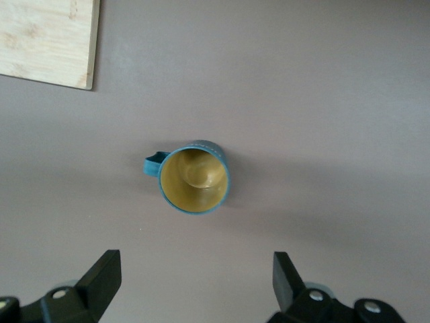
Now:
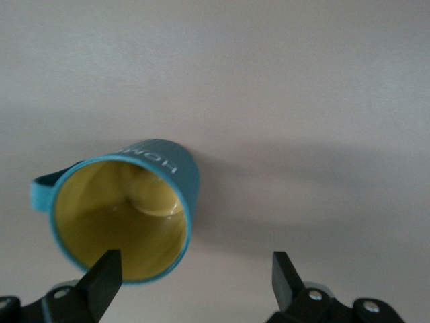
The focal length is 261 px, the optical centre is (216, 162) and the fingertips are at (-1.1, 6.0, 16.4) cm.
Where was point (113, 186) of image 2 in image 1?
[175, 168]
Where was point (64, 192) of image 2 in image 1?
[164, 166]
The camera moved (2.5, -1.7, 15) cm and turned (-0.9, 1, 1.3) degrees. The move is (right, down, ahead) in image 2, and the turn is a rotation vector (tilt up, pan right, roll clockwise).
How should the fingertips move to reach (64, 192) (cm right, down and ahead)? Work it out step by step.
Match in image 1: (164, 166)
Lens distortion: small
With the camera's turn undone = (164, 166) rotated by (0.9, -1, -1.3) degrees = (159, 163)
Parallax in x = 159 - 64 = 95 px
Pixels from centre = 159 - 216 = -57 px
Depth = (focal length * move right - pixels from centre * move ahead) / parallax = (261 * 2.5 - (-57) * 15) / 95 = (652.5 - (-855)) / 95 = 1507.5 / 95 = 15.9 cm
Right of the camera = (x - centre x) * depth / focal length = (64 - 216) * 15.9 / 261 = -9.3 cm
Down from the camera = (y - centre y) * depth / focal length = (192 - 162) * 15.9 / 261 = 1.8 cm
Offset = (right, down, depth) - fingertips = (-9.3, 1.8, 15.9) - (-1.1, 6.0, 16.4) = (-8.2, -4.2, -0.5) cm
Is that point where the fingertips would close? no
